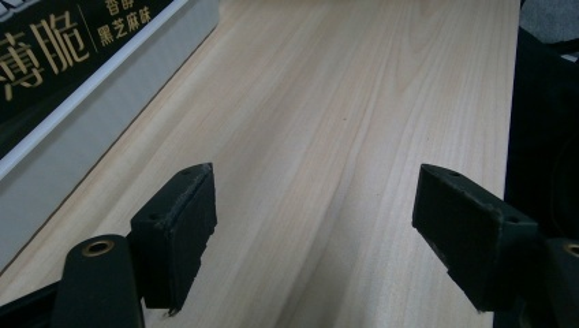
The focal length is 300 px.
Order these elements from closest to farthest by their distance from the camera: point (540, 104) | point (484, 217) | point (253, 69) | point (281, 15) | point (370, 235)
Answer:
point (484, 217) → point (370, 235) → point (253, 69) → point (281, 15) → point (540, 104)

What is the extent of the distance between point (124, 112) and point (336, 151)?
0.11 meters

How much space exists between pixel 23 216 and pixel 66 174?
0.071 feet

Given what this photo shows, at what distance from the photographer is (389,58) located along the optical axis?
0.20 m

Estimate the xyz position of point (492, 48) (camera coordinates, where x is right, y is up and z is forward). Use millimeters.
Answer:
(146, 84, 212)

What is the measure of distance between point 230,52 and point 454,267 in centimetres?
16.8

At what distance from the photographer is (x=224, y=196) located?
5.74 inches

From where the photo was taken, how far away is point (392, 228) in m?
0.15

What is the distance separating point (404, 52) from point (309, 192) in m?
0.12

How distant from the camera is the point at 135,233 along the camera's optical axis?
62 mm

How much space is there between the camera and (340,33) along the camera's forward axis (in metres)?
0.21

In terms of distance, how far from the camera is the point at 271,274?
0.13 m

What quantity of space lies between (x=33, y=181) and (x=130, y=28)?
7.6 centimetres

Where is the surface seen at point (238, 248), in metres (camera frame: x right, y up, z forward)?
(-0.024, -0.038, 0.136)

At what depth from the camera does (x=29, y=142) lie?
4.20 inches

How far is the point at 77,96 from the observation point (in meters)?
0.12

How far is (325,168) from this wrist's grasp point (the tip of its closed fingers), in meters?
0.04

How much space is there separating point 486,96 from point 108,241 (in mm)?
218

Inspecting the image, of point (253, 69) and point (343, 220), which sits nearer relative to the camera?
point (343, 220)

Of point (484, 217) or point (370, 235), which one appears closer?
point (484, 217)

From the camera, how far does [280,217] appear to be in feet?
0.47

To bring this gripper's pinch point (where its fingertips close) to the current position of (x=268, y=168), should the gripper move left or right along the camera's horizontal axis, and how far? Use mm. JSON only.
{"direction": "left", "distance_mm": 21}

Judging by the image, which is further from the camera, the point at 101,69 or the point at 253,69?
the point at 253,69

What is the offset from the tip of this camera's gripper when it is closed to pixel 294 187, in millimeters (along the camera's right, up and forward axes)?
(-7, -5, 38)

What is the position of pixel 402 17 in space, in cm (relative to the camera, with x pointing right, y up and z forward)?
(8.4, 11.0, 21.9)

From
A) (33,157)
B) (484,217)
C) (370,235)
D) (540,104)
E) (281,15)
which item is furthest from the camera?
(540,104)

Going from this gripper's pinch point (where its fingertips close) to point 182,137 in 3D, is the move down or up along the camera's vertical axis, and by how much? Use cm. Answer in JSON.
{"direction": "up", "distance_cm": 2.2}
